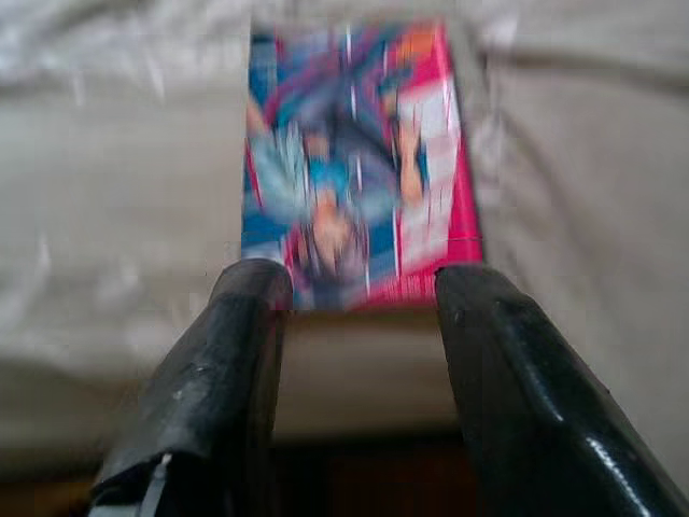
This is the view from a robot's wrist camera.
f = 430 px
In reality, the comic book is 144 millimetres wide.
